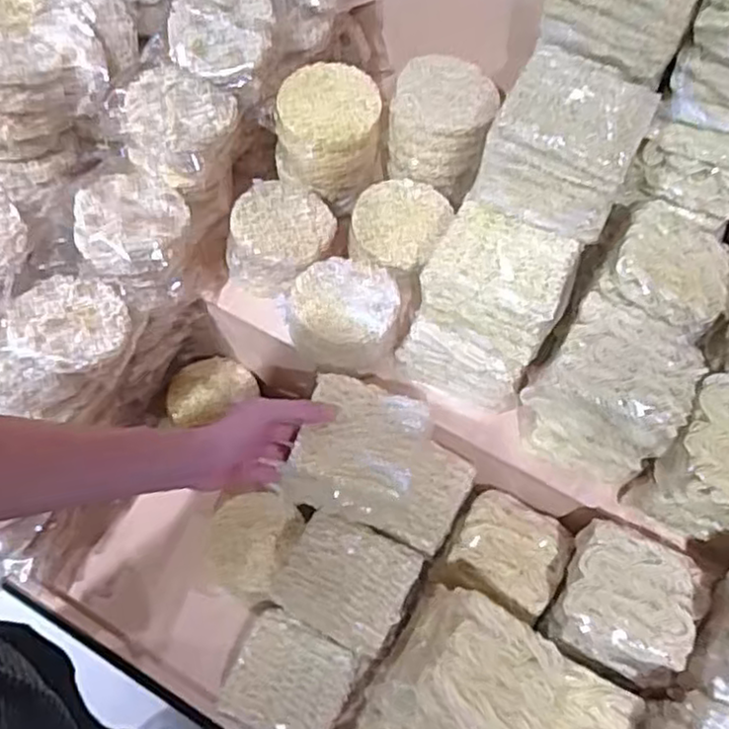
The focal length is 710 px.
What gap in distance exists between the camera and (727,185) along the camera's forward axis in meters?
0.670

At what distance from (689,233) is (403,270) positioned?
0.290 metres

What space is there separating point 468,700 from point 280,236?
0.491 meters

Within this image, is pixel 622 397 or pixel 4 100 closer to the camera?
pixel 622 397

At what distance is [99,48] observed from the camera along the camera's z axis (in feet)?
2.543

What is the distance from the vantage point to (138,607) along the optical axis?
85.3cm

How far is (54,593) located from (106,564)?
64 millimetres

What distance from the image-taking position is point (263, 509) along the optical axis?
2.736ft

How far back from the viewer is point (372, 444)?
0.679 metres

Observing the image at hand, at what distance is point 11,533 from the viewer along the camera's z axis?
77.5cm

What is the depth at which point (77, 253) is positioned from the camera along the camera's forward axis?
29.92 inches

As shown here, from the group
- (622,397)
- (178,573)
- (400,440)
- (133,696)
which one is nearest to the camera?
(622,397)

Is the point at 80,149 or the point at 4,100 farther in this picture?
the point at 80,149

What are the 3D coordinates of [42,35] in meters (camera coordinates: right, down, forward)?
(-0.356, -0.365, 0.792)

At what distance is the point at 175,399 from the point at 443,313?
383 millimetres

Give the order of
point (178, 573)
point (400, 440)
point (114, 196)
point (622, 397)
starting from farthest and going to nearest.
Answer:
point (178, 573)
point (114, 196)
point (400, 440)
point (622, 397)

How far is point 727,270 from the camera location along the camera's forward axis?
27.34 inches

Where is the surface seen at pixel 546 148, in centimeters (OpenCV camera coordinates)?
(15.4, -18.2, 60.2)

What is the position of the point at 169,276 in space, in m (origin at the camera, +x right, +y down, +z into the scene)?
(-0.212, -0.096, 0.775)

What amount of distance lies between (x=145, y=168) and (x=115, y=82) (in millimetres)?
95

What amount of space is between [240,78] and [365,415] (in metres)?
0.383

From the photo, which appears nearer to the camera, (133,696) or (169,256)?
(169,256)

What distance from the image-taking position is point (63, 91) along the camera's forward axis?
769 mm
